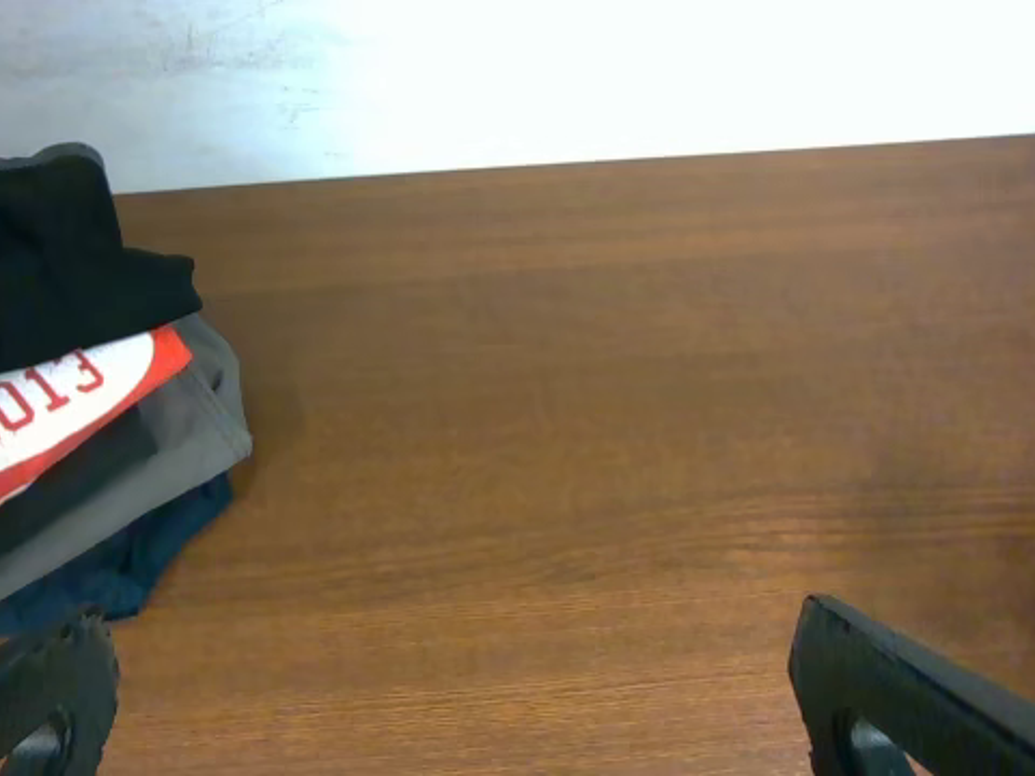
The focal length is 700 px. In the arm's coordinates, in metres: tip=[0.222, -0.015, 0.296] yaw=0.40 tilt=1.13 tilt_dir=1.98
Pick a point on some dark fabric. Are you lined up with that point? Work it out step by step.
Dark fabric: at (108, 578)
Going straight down, the gripper lands: below the picture
Offset right in the picture ≈ -0.202 m
Offset up in the picture ≈ 0.129 m
Picture right, in the arm's axes = (cos(yaw), sin(yaw)) = (cos(0.40), sin(0.40)) = (0.921, 0.389)
Picture up, in the arm's axes = (-sin(yaw), cos(yaw)) = (-0.389, 0.921)
Move = offset right × picture right + offset up × picture up = -0.202 × (0.921, 0.389) + 0.129 × (-0.389, 0.921) = (-0.236, 0.040) m
New position = tip + move = (0.222, -0.015) + (-0.236, 0.040) = (-0.014, 0.025) m
Distance to move = √((-0.236)² + 0.040²) = 0.239 m
Lined up (within 0.02 m)? 0.239 ≥ 0.02, so no
